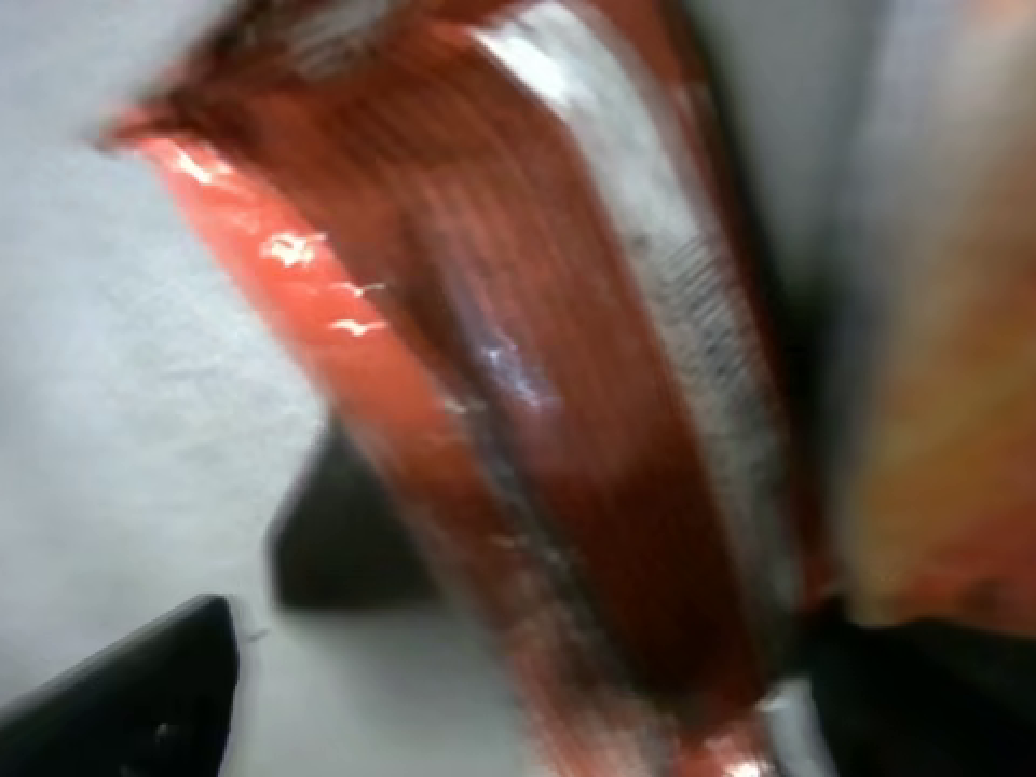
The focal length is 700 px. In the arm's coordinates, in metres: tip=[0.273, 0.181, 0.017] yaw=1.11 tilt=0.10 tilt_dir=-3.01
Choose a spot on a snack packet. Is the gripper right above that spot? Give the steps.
Snack packet: pixel (1024, 462)
Spot straight below the gripper: (511, 637)
Gap right in the picture: about 0.050 m
Gap up in the picture: about 0.036 m
Picture right, in the arm's axes = (cos(yaw), sin(yaw)) = (cos(1.11), sin(1.11)) = (0.445, 0.896)
Picture up, in the arm's axes = (-sin(yaw), cos(yaw)) = (-0.896, 0.445)
Move = gap right * picture right + gap up * picture up = 0.050 * (0.445, 0.896) + 0.036 * (-0.896, 0.445) = (-0.010, 0.061) m
Goal = tip + move = (0.273, 0.181) + (-0.010, 0.061) = (0.263, 0.242) m
Length of the move = sqrt((-0.010)^2 + 0.061^2) = 0.062 m
Lined up (within 0.02 m)? 0.062 >= 0.02, so no
